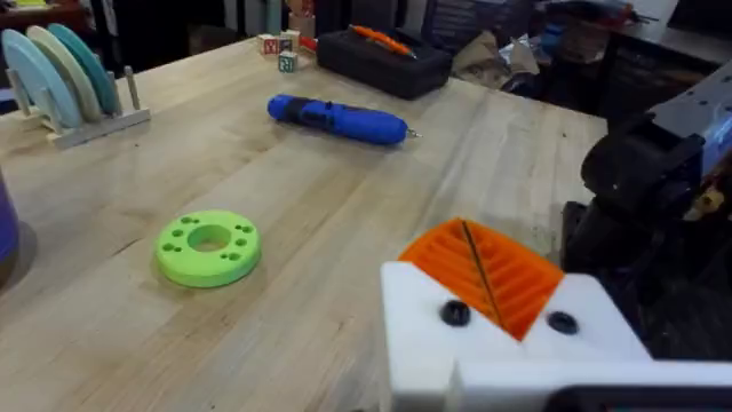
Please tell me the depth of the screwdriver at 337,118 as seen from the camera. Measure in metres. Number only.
0.592
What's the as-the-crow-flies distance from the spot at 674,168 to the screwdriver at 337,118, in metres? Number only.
0.397
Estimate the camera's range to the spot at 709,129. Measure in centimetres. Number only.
33.4
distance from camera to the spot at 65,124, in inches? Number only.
19.4
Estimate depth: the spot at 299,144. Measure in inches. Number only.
22.8
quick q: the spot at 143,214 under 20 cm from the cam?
no
